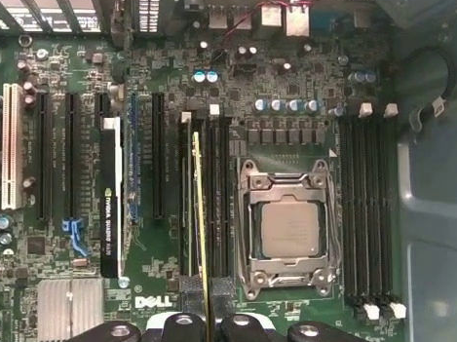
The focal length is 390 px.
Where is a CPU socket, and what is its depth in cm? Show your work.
Pixel: (286, 228)
Edges: (284, 173), (289, 285)
Size in the image = √((289 − 284)² + (285 − 173)²) = 112 px
Actual size ≈ 8.2 cm
Distance from the camera = focal length × actual size / size in the image = 390 × 8.2 / 112 = 28.6 cm
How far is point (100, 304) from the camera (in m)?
0.27
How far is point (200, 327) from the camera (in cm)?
11.1
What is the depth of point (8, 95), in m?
0.26
